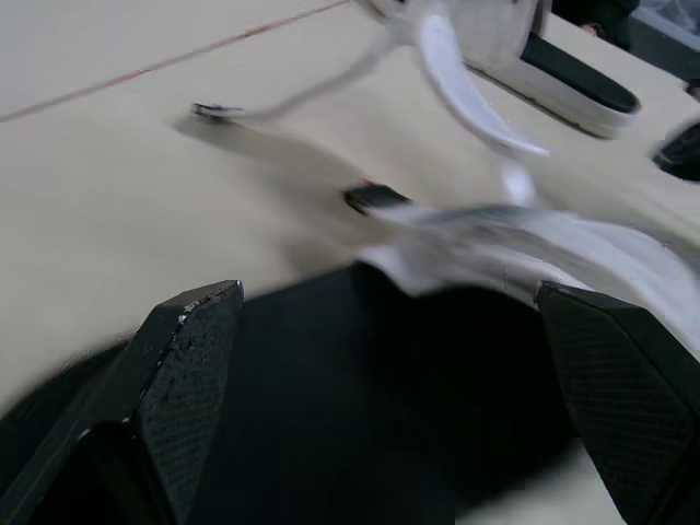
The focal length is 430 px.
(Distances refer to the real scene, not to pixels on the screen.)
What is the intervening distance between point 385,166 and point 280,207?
0.238ft

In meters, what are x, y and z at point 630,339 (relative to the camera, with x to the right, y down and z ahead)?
(0.044, 0.012, 0.068)

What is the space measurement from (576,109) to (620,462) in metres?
0.37

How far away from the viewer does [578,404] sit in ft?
0.28

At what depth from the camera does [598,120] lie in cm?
36.5

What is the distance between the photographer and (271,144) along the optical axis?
0.761ft

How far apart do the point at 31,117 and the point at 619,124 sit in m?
0.42

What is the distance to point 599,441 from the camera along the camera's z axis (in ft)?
0.25

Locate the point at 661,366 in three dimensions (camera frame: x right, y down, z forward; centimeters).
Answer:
(4.5, 1.5, 6.2)

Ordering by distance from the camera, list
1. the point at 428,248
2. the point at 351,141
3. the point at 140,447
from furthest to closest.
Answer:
the point at 351,141 → the point at 428,248 → the point at 140,447

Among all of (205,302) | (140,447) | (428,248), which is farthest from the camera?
(428,248)

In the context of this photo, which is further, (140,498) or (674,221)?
(674,221)

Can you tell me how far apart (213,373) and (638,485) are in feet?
0.24

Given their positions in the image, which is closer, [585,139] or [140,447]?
[140,447]

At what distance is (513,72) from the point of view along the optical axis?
1.207ft

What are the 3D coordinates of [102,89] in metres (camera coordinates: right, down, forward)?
(-0.133, -0.092, 0.227)

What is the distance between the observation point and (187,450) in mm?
69

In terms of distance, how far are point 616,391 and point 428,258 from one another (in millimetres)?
83

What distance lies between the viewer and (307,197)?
0.21m

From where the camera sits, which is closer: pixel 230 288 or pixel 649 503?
pixel 649 503

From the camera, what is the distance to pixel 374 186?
0.622 feet

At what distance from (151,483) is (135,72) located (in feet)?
0.82

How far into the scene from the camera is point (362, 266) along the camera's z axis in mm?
166
